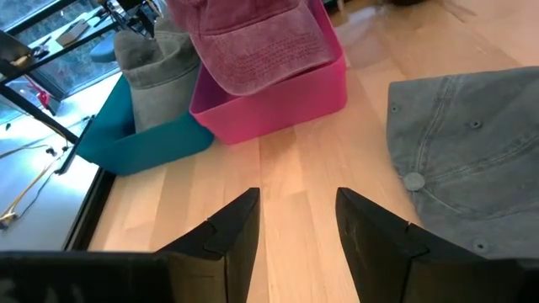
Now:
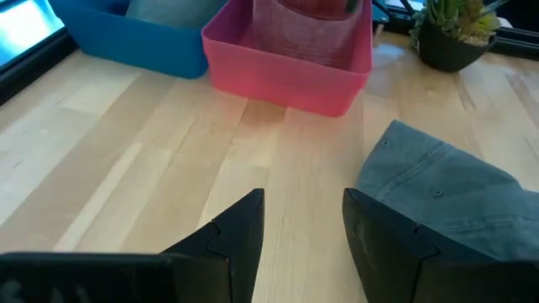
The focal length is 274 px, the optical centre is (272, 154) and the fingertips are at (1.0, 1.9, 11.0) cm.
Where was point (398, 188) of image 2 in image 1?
[433, 141]
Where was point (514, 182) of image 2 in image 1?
out of view
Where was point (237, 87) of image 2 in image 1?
[244, 134]
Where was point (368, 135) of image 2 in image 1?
[378, 107]
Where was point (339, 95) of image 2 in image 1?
[331, 89]
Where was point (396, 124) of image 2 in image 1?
[394, 86]
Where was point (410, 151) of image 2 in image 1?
[422, 104]
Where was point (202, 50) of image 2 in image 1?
[199, 124]
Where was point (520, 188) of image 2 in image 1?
out of view
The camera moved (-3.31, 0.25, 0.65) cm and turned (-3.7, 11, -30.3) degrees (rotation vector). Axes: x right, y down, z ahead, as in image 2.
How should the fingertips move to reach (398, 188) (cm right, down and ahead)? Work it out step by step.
Same point in image 1: (433, 141)
Lens distortion: small
With the camera's turn undone = (433, 141) rotated by (3.7, -11, 30.3) degrees = (361, 189)
Disparity in x = 361 - 398 = -37 px
Pixels from centre = 361 - 272 = 89 px
Depth = (focal length * move right - pixels from centre * move ahead) / disparity = (274 * (-3.31) - 89 * 0.65) / (-37) = (-906.94 - 57.85) / (-37) = -964.79 / (-37) = 26.1 cm
Right of the camera ~ 12.2 cm
Down from the camera ~ 3.3 cm
From the fingertips = (right, down, depth) - fingertips = (12.2, 3.3, 26.1) - (1.0, 1.9, 11.0) = (11.2, 1.4, 15.1) cm
Between the fingers? no
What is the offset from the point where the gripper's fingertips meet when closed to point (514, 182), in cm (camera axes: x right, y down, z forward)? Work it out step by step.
Same point in image 1: out of view, so can't triangulate
Depth by eye ~ 21.6 cm
Right of the camera ~ 19.4 cm
Down from the camera ~ 2.3 cm
From the fingertips = (right, down, depth) - fingertips = (19.4, 2.3, 21.6) - (1.0, 1.9, 11.0) = (18.4, 0.4, 10.6) cm
Between the fingers? no
